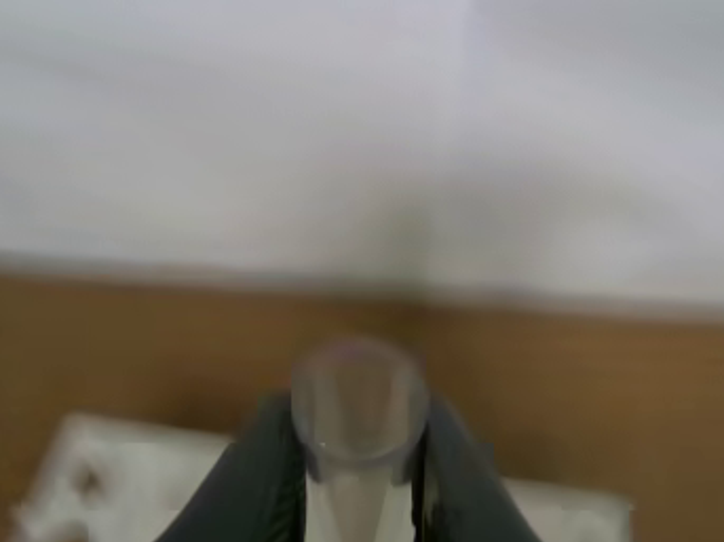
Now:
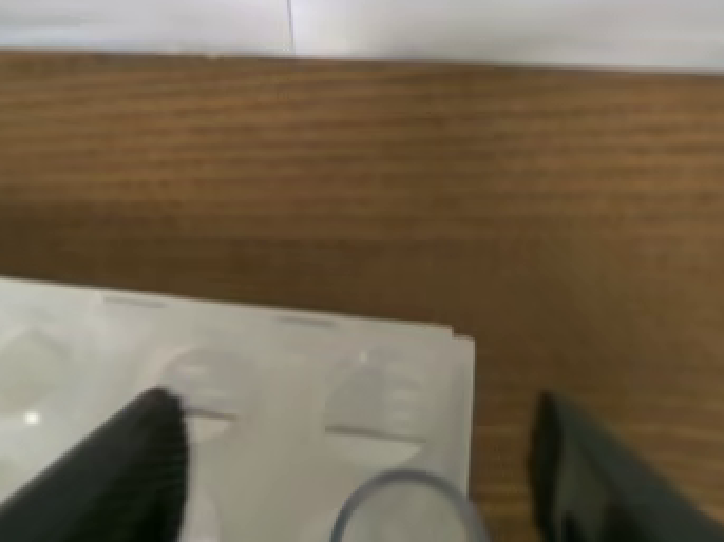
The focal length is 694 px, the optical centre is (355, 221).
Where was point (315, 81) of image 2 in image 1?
[450, 297]
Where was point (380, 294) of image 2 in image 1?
[515, 464]
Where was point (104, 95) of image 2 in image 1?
[294, 303]
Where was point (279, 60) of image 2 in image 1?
[421, 279]
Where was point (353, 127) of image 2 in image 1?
[481, 334]
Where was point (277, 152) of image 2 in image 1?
[427, 352]
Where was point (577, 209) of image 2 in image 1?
[654, 403]
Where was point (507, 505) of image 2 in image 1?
on the gripper
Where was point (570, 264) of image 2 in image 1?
[653, 446]
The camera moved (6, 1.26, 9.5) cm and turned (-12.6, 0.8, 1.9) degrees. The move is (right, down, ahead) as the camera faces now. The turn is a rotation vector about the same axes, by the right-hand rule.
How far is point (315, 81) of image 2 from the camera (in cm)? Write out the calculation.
In image 1: (450, 297)
Lens distortion: small
Corrected for the turn = (450, 297) rotated by (12.6, -0.8, -1.9) degrees = (440, 141)
Parallax in x = 440 - 315 = 125 px
Pixels from centre = 440 - 355 = 85 px
Depth = (focal length * move right - pixels from centre * move ahead) / parallax = (694 * 6 - 85 * 9.5) / 125 = (4164 - 807.5) / 125 = 3356.5 / 125 = 26.9 cm
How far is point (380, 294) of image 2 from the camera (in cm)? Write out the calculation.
In image 1: (515, 464)
Lens distortion: small
Corrected for the turn = (515, 464) rotated by (12.6, -0.8, -1.9) degrees = (502, 297)
Parallax in x = 502 - 380 = 122 px
Pixels from centre = 502 - 355 = 147 px
Depth = (focal length * move right - pixels from centre * move ahead) / parallax = (694 * 6 - 147 * 9.5) / 122 = (4164 - 1396.5) / 122 = 2767.5 / 122 = 22.7 cm
